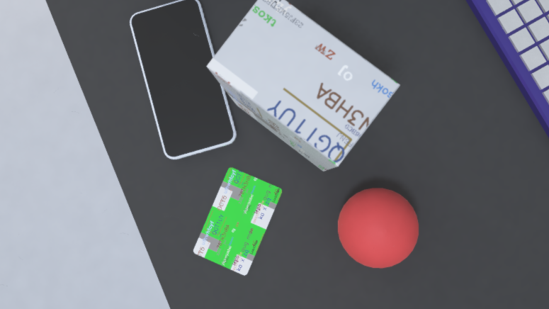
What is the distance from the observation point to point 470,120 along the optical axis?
0.468 m

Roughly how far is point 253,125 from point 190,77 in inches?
2.86

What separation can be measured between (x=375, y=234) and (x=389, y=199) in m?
0.032

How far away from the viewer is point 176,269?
0.472 meters

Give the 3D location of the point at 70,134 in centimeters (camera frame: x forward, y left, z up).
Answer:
(136.3, 54.4, 5.4)

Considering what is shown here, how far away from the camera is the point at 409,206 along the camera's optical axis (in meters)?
0.420

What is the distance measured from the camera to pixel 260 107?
31.1 cm

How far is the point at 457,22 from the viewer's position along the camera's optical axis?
0.474m

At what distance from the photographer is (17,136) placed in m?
1.368

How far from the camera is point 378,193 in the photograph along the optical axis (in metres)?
0.419

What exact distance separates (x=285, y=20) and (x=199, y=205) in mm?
221

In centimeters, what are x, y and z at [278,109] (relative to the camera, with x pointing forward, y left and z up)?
(30.9, -0.3, 2.7)

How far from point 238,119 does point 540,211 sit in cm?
28.4

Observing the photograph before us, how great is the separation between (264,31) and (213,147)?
17.9 centimetres

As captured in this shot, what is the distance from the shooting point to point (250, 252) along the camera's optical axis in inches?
18.49

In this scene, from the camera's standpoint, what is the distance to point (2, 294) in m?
1.348

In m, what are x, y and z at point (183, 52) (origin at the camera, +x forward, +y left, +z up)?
(0.474, 0.084, 0.095)
